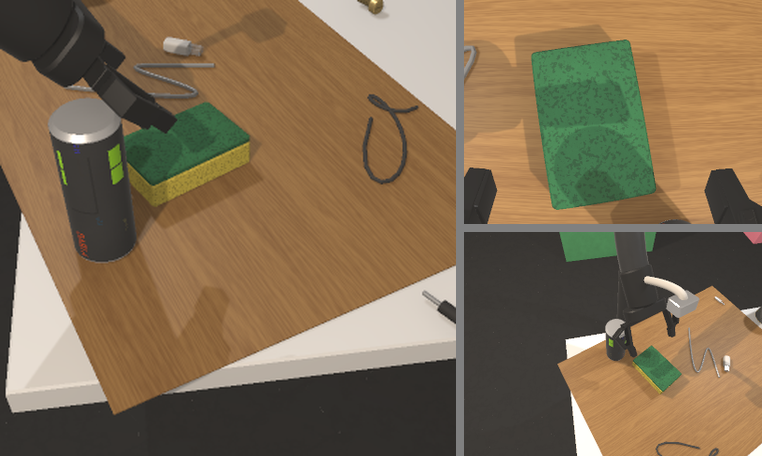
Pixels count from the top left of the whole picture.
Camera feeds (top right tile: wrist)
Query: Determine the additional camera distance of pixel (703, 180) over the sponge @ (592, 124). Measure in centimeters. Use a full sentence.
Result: Relative to the sponge @ (592, 124), pixel (703, 180) is further back by 3.6 cm.
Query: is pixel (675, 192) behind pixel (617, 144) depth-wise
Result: Yes.
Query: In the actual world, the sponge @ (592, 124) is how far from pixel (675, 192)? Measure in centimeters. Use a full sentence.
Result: The Euclidean distance from the sponge @ (592, 124) to pixel (675, 192) measures 9.2 cm.
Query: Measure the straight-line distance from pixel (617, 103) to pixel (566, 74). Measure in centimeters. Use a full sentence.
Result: The distance separating pixel (617, 103) and pixel (566, 74) is roughly 4.0 cm.
